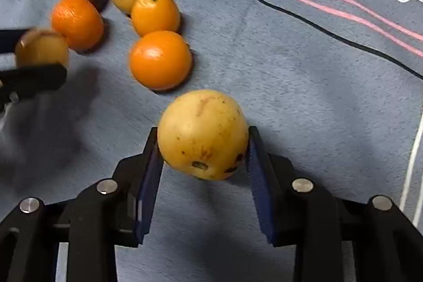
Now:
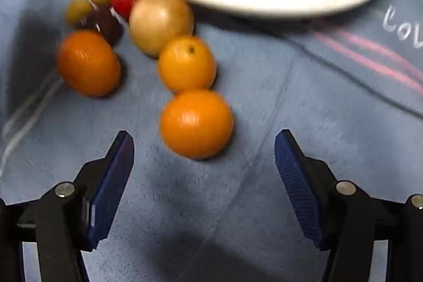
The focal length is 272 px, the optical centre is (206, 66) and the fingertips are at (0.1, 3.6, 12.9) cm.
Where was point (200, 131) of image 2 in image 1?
[162, 63]
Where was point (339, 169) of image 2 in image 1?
[290, 99]
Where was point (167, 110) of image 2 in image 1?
[134, 48]
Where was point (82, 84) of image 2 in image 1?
[69, 38]
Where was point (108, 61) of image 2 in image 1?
[91, 17]
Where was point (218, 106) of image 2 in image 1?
[177, 43]
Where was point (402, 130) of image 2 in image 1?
[359, 66]
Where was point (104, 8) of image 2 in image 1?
out of view
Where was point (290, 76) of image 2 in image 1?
[246, 20]
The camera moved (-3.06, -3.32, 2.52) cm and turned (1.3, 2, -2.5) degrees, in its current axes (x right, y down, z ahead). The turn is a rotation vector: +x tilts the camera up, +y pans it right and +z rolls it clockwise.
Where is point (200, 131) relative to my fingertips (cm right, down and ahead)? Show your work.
In image 1: (162, 63)
Lens distortion: small
Corrected for the turn = (162, 63) rotated by (-1.3, -2, 2.5) degrees = (152, 67)
Parallax in y = 67 - 131 = -64 px
Pixels from centre = 67 - 66 = 1 px
Depth = (focal length * move down - pixels from centre * move ahead) / parallax = (272 * (-3.32) - 1 * 2.52) / (-64) = (-903.04 - 2.52) / (-64) = -905.56 / (-64) = 14.1 cm
Right of the camera = (x - centre x) * depth / focal length = (200 - 206) * 14.1 / 272 = -0.3 cm
Down from the camera = (y - centre y) * depth / focal length = (131 - 66) * 14.1 / 272 = 3.4 cm
From the fingertips = (right, down, depth) - fingertips = (-0.3, 3.4, 14.1) - (0.1, 3.6, 12.9) = (-0.4, -0.2, 1.2) cm
Would closing now pinch that exact spot? maybe
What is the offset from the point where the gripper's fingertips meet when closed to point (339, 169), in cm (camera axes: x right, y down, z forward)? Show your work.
In image 1: (290, 99)
Lens distortion: too large to triangulate
Depth by eye ≈ 13.6 cm
Right of the camera ≈ 7.8 cm
Down from the camera ≈ 6.0 cm
From the fingertips = (right, down, depth) - fingertips = (7.8, 6.0, 13.6) - (0.1, 3.6, 12.9) = (7.7, 2.4, 0.7) cm
Would closing now pinch that exact spot? no
